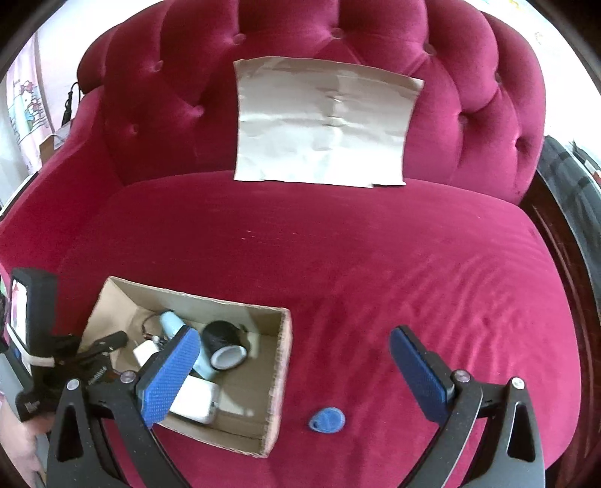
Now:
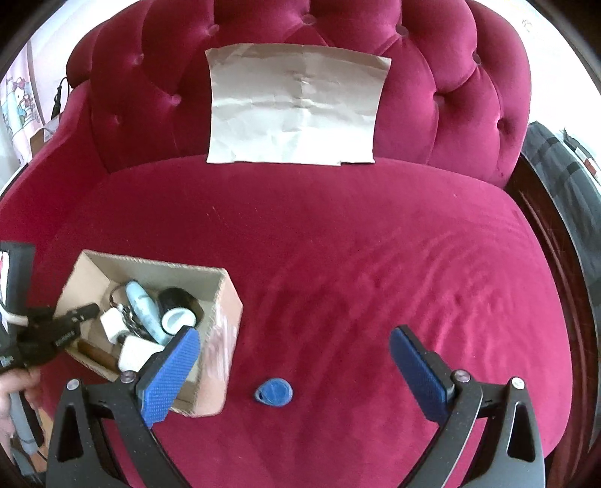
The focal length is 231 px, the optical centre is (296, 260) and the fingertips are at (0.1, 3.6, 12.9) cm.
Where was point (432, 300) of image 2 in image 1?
[465, 325]
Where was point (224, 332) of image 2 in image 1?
[283, 369]
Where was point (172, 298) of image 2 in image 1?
[221, 335]
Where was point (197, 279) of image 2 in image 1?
[249, 315]
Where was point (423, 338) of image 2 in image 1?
[457, 360]
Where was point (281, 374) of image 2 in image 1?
[333, 403]
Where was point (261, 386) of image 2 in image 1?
[315, 416]
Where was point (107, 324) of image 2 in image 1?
[141, 356]
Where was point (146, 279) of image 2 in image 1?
[186, 310]
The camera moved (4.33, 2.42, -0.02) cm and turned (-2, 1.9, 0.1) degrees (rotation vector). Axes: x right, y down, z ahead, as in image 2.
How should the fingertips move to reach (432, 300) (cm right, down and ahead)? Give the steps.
In image 1: (465, 325)
Lens distortion: too large to triangulate
Depth by eye ~ 23.0 cm
Right of the camera ~ 15.6 cm
Down from the camera ~ 4.6 cm
Offset = (right, down, depth) - fingertips = (15.6, 4.6, 23.0) - (0.1, 3.6, 12.9) = (15.5, 1.0, 10.1) cm
Would closing now pinch that exact spot? no
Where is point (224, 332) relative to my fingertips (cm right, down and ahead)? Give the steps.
In image 1: (283, 369)
Lens distortion: too large to triangulate
Depth by eye ~ 17.9 cm
Right of the camera ~ -6.0 cm
Down from the camera ~ 5.9 cm
Offset = (right, down, depth) - fingertips = (-6.0, 5.9, 17.9) - (0.1, 3.6, 12.9) = (-6.1, 2.3, 5.0) cm
Would closing now pinch that exact spot? no
